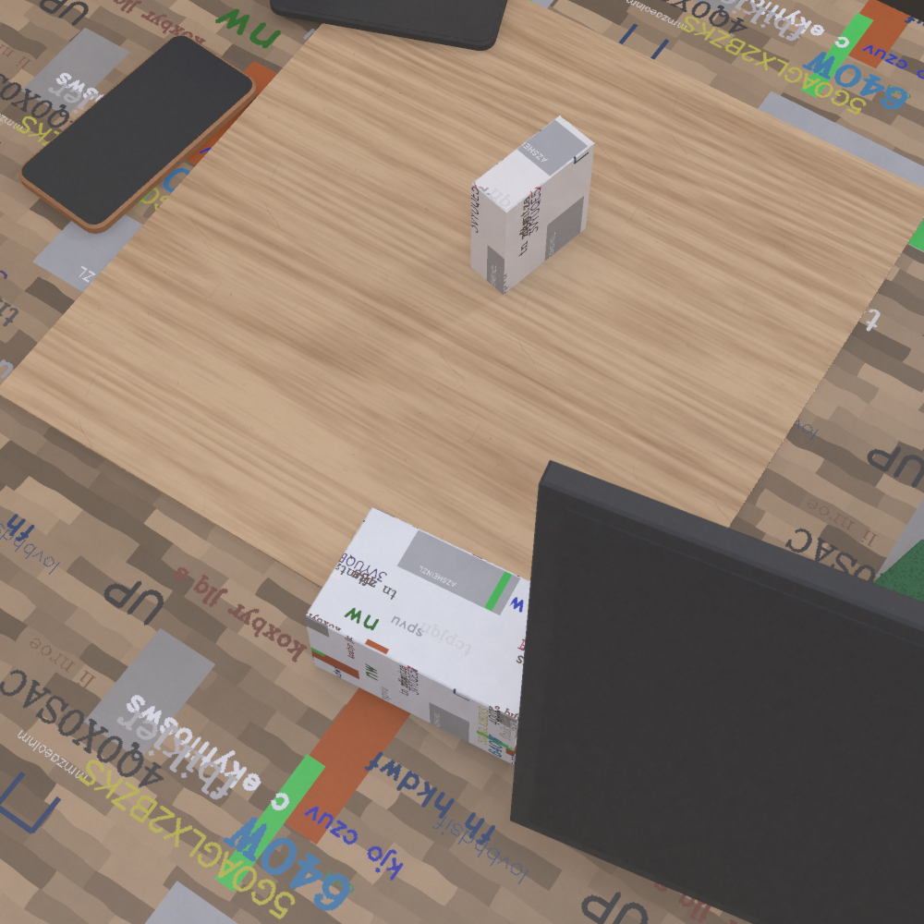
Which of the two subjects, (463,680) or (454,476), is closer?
(463,680)

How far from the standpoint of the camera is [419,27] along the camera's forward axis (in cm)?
112.1

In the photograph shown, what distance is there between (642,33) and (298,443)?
37.0 centimetres

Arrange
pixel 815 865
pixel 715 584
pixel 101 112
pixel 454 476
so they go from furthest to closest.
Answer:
pixel 101 112
pixel 454 476
pixel 815 865
pixel 715 584

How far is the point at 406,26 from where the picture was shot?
1.12 meters

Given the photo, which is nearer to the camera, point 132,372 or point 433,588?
point 433,588

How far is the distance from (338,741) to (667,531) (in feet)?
1.55

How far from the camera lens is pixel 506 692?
2.770 feet

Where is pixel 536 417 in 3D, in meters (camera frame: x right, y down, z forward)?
(0.042, -0.026, 0.993)

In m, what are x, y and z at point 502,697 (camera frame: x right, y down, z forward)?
(0.019, 0.114, 0.843)

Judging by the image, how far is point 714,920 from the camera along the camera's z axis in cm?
86.0

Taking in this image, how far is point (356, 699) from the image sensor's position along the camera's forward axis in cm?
91.5

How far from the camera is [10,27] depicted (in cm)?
113.4

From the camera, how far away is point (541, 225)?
100.6cm

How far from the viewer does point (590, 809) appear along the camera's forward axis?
0.69 metres

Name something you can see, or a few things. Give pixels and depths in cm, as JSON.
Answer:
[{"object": "box", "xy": [530, 204], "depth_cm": 97.7}]

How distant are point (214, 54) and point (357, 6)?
98 millimetres

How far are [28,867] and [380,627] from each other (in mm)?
214
